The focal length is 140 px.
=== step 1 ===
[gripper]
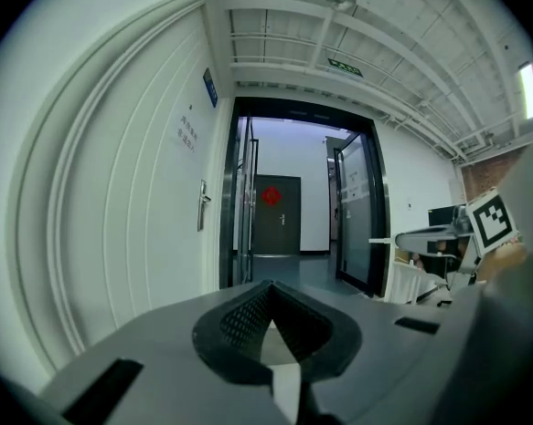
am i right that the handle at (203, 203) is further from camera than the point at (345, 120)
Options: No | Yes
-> No
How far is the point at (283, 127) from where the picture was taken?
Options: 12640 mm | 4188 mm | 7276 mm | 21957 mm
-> 4188 mm
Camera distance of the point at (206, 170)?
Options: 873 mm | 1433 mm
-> 873 mm
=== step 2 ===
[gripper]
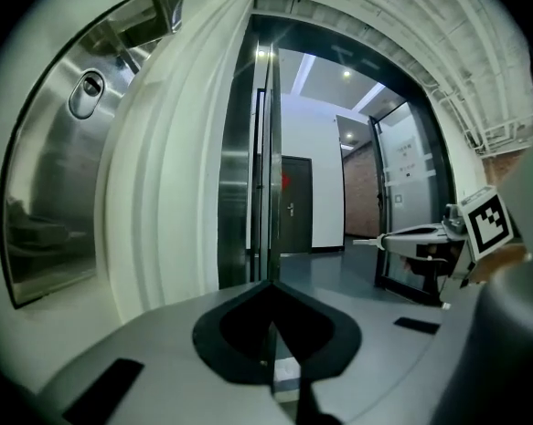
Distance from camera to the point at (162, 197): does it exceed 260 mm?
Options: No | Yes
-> No
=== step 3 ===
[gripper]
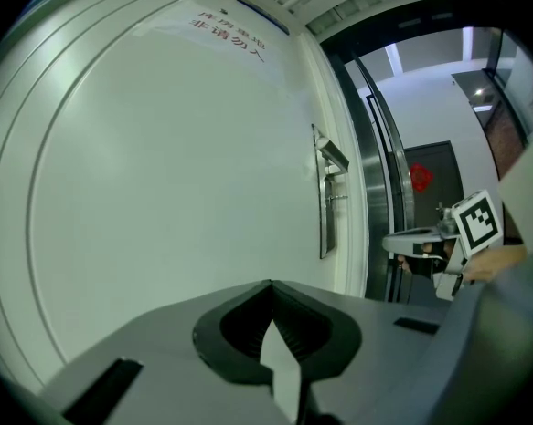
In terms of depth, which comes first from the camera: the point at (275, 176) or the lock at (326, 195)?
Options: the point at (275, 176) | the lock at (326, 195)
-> the point at (275, 176)
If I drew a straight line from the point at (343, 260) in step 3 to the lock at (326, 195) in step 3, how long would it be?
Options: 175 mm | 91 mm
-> 175 mm
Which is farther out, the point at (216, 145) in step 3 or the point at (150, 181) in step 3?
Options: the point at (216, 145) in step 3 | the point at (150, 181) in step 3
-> the point at (216, 145) in step 3
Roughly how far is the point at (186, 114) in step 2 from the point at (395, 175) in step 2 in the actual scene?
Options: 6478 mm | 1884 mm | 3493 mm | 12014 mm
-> 1884 mm
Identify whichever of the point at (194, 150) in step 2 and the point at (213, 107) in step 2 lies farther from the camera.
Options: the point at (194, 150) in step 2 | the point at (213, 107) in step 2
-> the point at (213, 107) in step 2
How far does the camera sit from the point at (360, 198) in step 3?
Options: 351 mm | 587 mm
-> 351 mm
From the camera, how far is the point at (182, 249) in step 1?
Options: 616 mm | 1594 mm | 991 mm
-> 616 mm
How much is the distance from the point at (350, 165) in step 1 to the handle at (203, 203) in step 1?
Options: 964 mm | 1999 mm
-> 1999 mm
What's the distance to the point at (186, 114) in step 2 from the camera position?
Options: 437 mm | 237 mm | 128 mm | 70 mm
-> 128 mm
